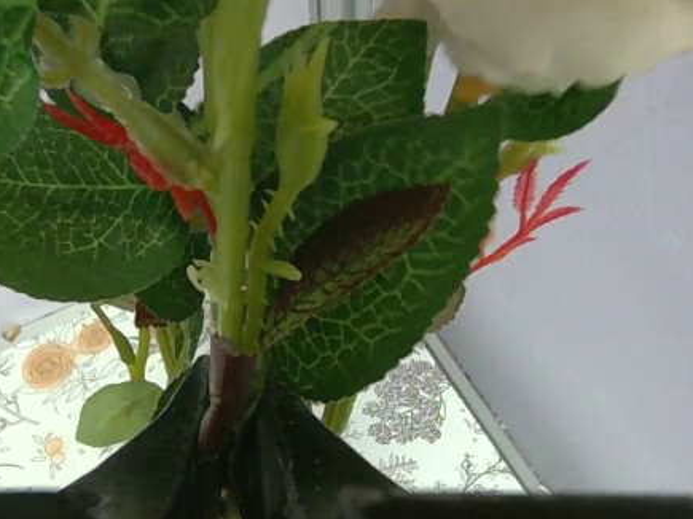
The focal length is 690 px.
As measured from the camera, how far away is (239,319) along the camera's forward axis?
0.100 metres

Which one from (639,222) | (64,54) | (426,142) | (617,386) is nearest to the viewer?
(64,54)

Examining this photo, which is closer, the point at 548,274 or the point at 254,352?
the point at 254,352

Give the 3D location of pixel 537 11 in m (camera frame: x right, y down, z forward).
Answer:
(0.020, -0.026, 0.079)

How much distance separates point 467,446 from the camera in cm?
45.3

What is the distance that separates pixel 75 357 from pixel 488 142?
457mm

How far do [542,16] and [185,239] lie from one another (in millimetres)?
55

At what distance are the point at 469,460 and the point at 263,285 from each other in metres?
0.379

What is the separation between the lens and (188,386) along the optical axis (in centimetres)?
11.9

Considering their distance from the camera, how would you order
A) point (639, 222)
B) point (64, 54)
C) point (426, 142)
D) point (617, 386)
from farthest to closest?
point (617, 386) > point (639, 222) > point (426, 142) > point (64, 54)

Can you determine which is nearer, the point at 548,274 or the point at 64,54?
the point at 64,54

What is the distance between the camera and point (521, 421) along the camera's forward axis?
18.06 inches

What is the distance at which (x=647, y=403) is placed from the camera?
34.0 centimetres

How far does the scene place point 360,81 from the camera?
0.335ft

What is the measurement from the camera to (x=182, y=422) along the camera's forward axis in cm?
10.0

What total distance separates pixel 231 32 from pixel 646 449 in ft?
1.113

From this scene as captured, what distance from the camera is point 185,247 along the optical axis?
0.102 m

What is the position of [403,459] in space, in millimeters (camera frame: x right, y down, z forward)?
(35, 129, 447)

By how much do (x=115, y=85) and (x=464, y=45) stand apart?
1.66 inches

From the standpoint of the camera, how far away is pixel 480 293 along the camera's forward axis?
457 millimetres

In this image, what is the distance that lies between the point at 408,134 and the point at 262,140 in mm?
20

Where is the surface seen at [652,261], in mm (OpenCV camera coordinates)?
(122, 1, 301)
